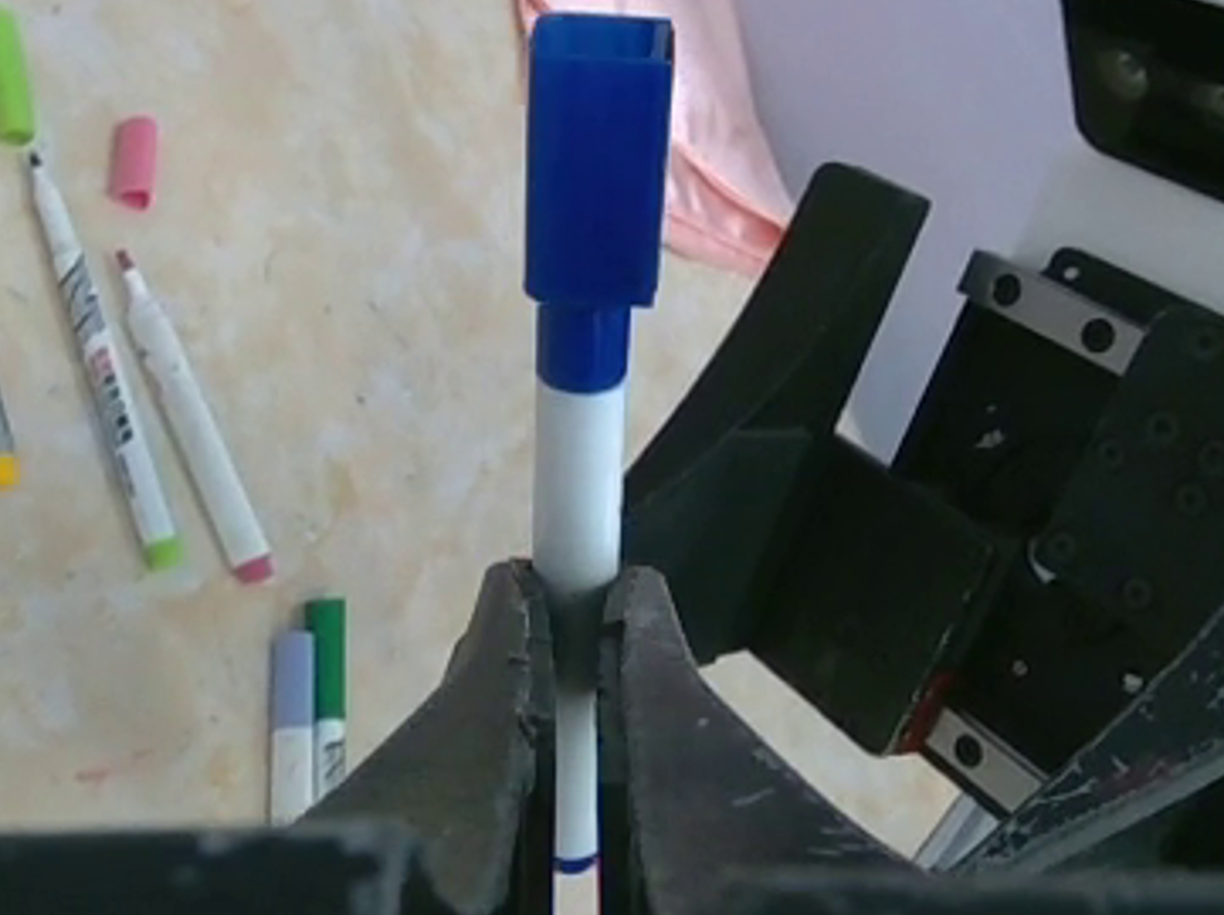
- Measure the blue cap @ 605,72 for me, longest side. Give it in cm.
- close to 3 cm
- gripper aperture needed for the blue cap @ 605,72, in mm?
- 12 mm wide.
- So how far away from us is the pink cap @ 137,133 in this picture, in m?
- Approximately 0.44 m.
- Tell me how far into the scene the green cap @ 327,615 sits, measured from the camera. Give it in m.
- 0.43 m from the camera.
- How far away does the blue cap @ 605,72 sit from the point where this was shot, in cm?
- Roughly 11 cm.
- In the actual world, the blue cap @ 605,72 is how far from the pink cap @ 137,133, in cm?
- My estimate is 37 cm.
